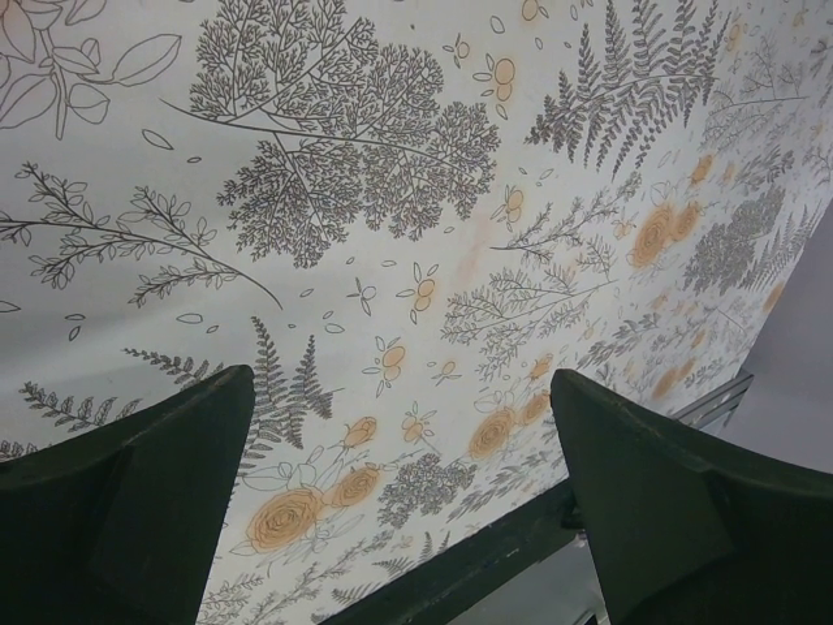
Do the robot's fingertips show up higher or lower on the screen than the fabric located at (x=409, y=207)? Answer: lower
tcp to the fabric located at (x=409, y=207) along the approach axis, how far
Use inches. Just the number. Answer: 3.4
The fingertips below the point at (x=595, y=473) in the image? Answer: no
